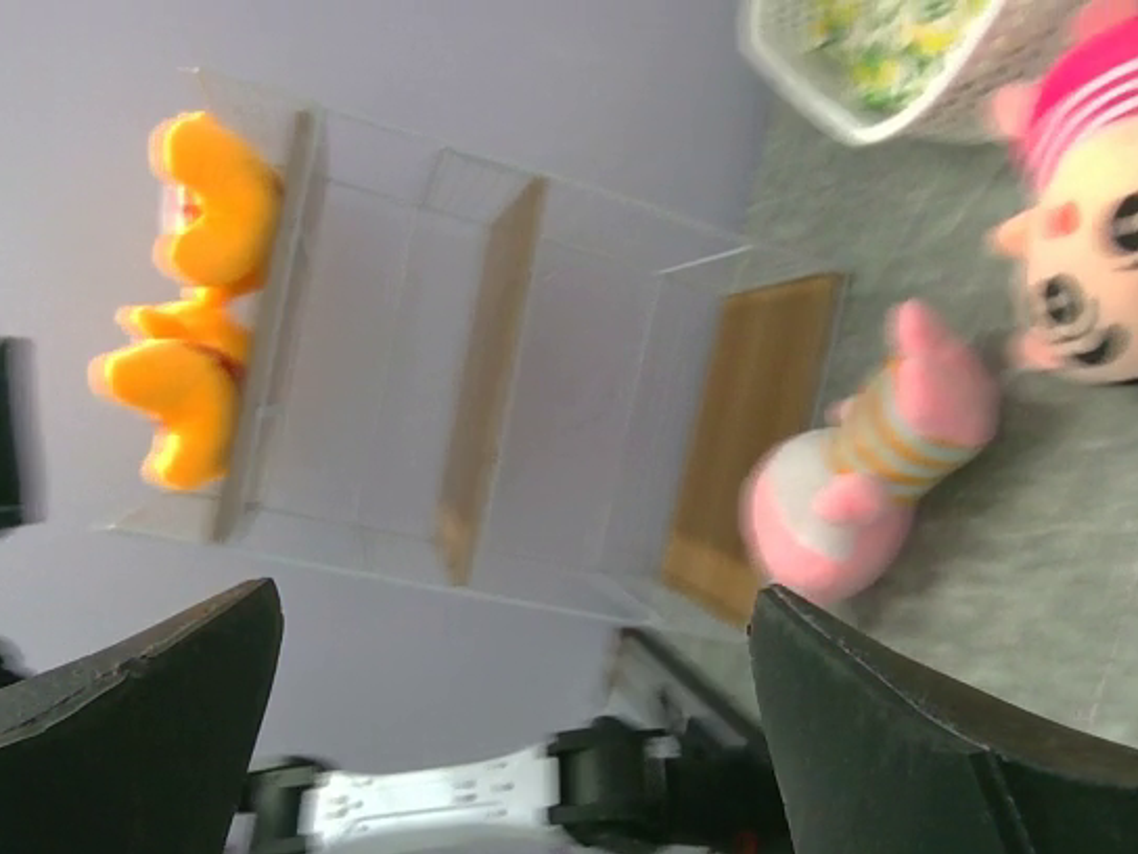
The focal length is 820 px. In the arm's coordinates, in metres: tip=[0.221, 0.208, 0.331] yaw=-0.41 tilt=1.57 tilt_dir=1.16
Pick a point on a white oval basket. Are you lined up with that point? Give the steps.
White oval basket: pixel (1013, 40)
Where the gripper would land if lowered straight down: right of the image
Gap right in the image ~ 0.039 m, after correcting for the viewing angle (in raw pixels, the point is left of the landing spot)
Gap up in the image ~ 0.368 m
Image right, in the arm's axes = (cos(yaw), sin(yaw)) = (cos(-0.41), sin(-0.41)) = (0.917, -0.399)
Image up, in the arm's axes = (-sin(yaw), cos(yaw)) = (0.399, 0.917)
Move = gap right * image right + gap up * image up = 0.039 * (0.917, -0.399) + 0.368 * (0.399, 0.917) = (0.183, 0.322) m
New position = tip + move = (0.221, 0.208) + (0.183, 0.322) = (0.404, 0.530) m
Length of the move = sqrt(0.183**2 + 0.322**2) = 0.370 m
Lined up (within 0.02 m)? 0.370 >= 0.02, so no
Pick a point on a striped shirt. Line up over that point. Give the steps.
Striped shirt: pixel (873, 440)
Where the gripper would land if lowered straight down: right of the image
Gap right in the image ~ -0.128 m
Gap up in the image ~ 0.234 m
Image right, in the arm's axes = (cos(yaw), sin(yaw)) = (cos(-0.41), sin(-0.41)) = (0.917, -0.399)
Image up, in the arm's axes = (-sin(yaw), cos(yaw)) = (0.399, 0.917)
Move = gap right * image right + gap up * image up = -0.128 * (0.917, -0.399) + 0.234 * (0.399, 0.917) = (-0.024, 0.266) m
New position = tip + move = (0.221, 0.208) + (-0.024, 0.266) = (0.197, 0.474) m
Length of the move = sqrt((-0.024)**2 + 0.266**2) = 0.267 m
Lined up to begin with (within 0.02 m)? 0.267 >= 0.02, so no
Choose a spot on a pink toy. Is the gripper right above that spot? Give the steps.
Pink toy: pixel (827, 503)
Where the gripper would land if lowered straight down: right of the image
Gap right in the image ~ -0.168 m
Gap up in the image ~ 0.218 m
Image right, in the arm's axes = (cos(yaw), sin(yaw)) = (cos(-0.41), sin(-0.41)) = (0.917, -0.399)
Image up, in the arm's axes = (-sin(yaw), cos(yaw)) = (0.399, 0.917)
Move = gap right * image right + gap up * image up = -0.168 * (0.917, -0.399) + 0.218 * (0.399, 0.917) = (-0.067, 0.267) m
New position = tip + move = (0.221, 0.208) + (-0.067, 0.267) = (0.154, 0.475) m
Length of the move = sqrt((-0.067)**2 + 0.267**2) = 0.275 m
Lined up (within 0.02 m)? 0.275 >= 0.02, so no
